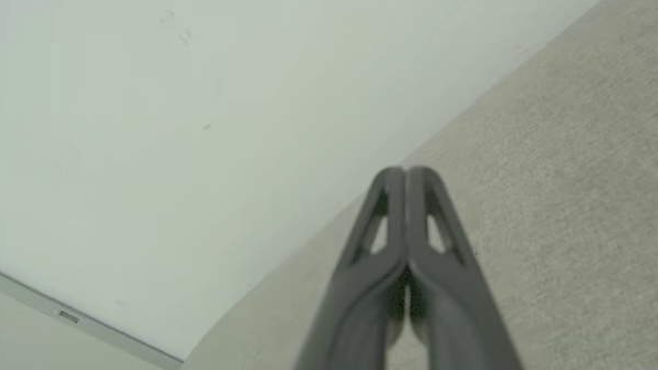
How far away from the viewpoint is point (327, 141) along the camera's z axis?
74.9cm

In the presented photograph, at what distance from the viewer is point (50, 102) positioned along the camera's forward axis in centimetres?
81.4

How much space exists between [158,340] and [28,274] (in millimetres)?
275

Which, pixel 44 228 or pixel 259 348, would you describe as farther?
pixel 44 228

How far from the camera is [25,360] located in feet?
3.656

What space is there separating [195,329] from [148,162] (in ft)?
1.355

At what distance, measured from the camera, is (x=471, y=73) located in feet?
2.085

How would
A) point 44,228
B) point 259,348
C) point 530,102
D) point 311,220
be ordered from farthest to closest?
point 44,228 → point 311,220 → point 259,348 → point 530,102

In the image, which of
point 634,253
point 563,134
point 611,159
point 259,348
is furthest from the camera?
point 259,348

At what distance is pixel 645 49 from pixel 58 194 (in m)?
0.900

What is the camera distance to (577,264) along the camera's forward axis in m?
0.253

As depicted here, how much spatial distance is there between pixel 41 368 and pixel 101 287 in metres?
0.220

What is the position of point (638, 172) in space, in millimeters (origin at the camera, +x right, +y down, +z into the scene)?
(154, -6, 251)

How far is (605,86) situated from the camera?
31.6 centimetres

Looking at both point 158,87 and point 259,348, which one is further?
point 158,87

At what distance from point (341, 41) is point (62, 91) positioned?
16.25 inches

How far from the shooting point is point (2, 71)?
0.797 m

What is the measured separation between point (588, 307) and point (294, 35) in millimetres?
511

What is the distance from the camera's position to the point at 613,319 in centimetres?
22.1

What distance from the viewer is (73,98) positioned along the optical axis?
31.48 inches

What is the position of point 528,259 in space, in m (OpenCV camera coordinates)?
(0.109, 0.040, 0.287)

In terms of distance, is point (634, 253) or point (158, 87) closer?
point (634, 253)

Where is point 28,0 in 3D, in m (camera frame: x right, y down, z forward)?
(-0.377, -0.234, 0.715)
